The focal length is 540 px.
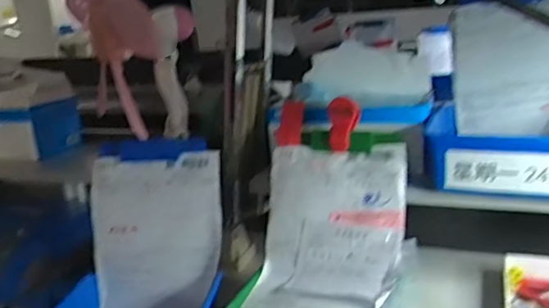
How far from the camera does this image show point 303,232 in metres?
0.578

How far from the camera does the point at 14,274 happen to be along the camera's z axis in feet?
2.194

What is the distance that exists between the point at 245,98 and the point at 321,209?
16.4cm

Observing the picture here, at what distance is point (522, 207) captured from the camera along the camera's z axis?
1.807ft

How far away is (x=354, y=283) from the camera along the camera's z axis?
524 millimetres

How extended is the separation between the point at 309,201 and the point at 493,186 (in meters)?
0.187

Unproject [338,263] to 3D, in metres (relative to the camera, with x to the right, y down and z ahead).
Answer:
(0.065, 0.112, 0.555)

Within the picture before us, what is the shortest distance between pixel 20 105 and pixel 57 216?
18.5 centimetres

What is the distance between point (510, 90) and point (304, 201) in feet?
0.997

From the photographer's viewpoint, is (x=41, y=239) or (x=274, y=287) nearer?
(x=274, y=287)

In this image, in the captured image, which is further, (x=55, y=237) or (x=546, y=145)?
(x=55, y=237)

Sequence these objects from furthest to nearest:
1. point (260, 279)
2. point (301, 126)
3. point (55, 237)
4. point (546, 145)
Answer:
point (55, 237) > point (301, 126) > point (260, 279) > point (546, 145)

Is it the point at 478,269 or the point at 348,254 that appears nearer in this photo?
the point at 348,254

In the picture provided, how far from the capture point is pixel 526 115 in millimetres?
661

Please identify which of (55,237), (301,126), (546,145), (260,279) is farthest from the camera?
(55,237)

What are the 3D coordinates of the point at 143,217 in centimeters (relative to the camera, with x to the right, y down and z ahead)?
(-14.4, 7.0, 59.7)

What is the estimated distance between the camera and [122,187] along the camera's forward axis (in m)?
0.600

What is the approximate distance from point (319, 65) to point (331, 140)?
16.4 cm

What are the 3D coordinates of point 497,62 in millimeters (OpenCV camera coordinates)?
(304, -124, 739)

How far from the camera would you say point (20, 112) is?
804mm

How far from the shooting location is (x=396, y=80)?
68.8 centimetres

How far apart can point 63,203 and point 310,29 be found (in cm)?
133.4

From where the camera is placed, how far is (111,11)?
0.642 meters
